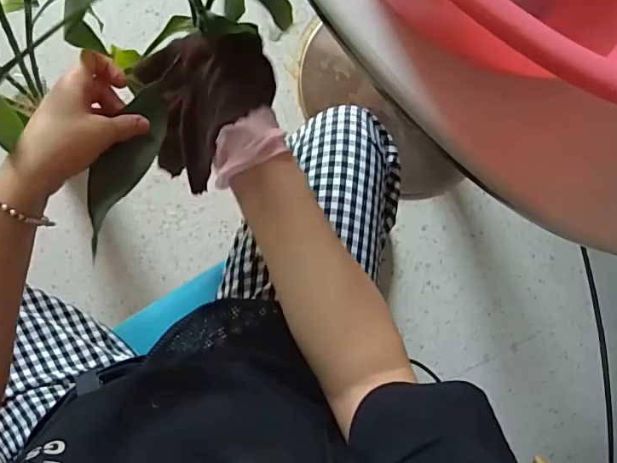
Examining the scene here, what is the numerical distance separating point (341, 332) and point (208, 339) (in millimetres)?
160

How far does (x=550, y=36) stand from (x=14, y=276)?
0.339 m

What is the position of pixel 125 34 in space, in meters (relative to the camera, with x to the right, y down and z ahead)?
(-0.395, -0.453, 1.079)

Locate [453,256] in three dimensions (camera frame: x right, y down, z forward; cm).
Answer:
(33.2, 5.4, 115.1)

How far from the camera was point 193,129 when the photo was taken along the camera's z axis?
1.408ft

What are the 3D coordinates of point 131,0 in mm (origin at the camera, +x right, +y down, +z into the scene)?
(-378, -535, 1067)

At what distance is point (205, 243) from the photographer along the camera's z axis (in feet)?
3.490

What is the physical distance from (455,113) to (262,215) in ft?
0.559

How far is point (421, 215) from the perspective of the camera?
1140 mm

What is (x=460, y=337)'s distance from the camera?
45.03 inches

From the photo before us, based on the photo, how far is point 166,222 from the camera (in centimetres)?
105.0

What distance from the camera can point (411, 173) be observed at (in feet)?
3.681

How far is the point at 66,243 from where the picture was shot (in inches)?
40.44

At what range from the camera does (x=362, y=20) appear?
340 millimetres

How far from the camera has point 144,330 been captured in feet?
2.014
